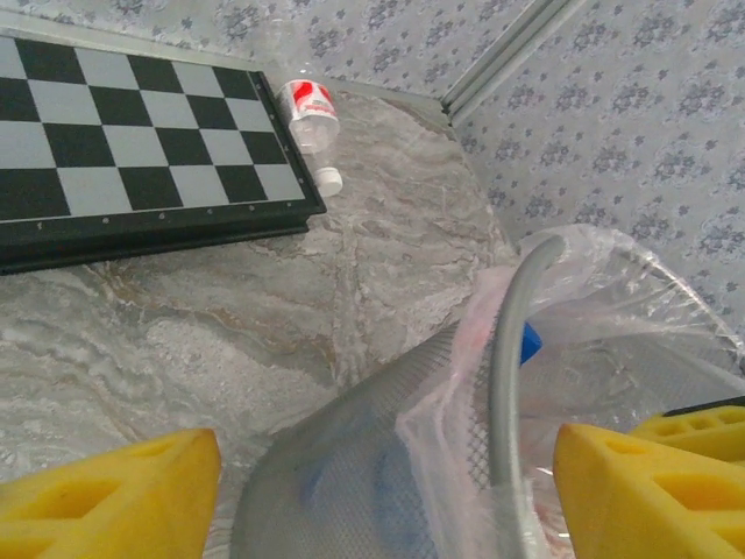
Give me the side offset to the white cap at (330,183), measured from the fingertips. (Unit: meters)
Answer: left by 0.057m
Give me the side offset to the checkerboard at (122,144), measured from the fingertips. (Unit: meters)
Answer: left by 0.208m
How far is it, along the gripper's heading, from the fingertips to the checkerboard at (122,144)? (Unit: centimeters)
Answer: 30.0cm
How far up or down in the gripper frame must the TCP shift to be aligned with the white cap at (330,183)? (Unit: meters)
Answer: down by 0.044m
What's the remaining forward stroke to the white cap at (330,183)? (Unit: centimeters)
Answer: 40.8cm
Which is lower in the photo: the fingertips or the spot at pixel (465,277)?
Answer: the fingertips
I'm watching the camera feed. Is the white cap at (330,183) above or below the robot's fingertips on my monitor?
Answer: above
